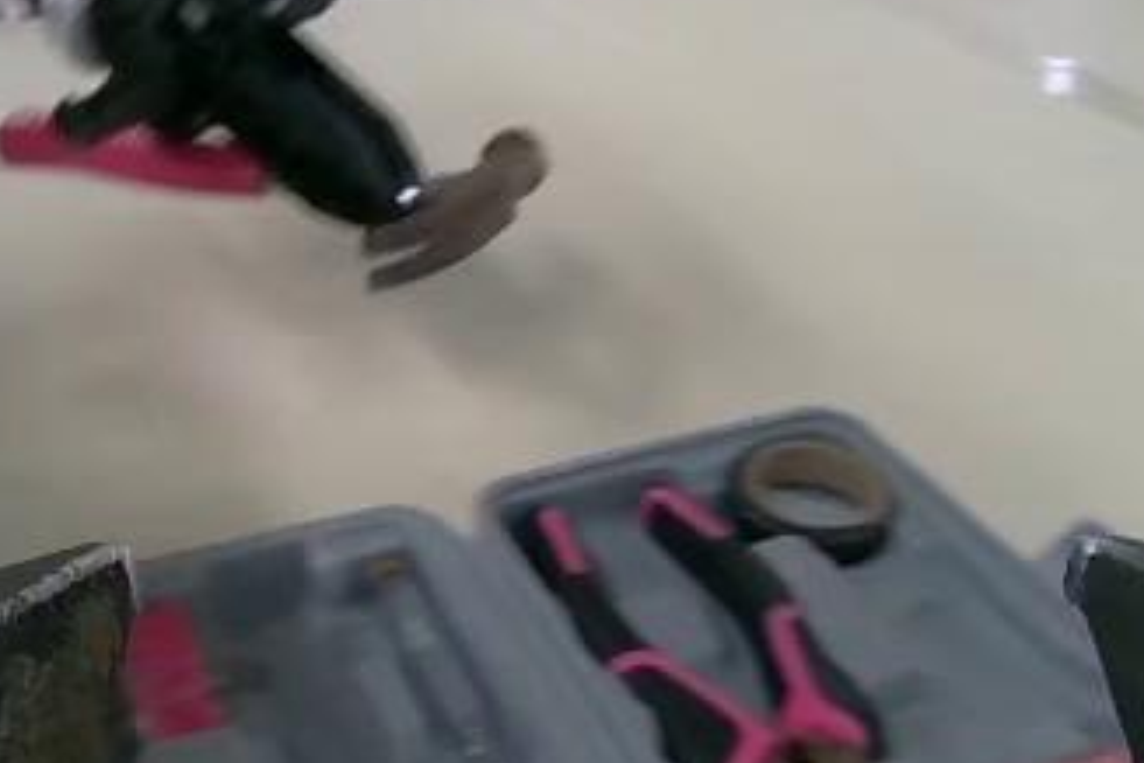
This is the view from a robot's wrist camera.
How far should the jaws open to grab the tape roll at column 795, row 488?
4.2 cm
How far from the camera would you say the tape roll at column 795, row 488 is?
35.1 cm
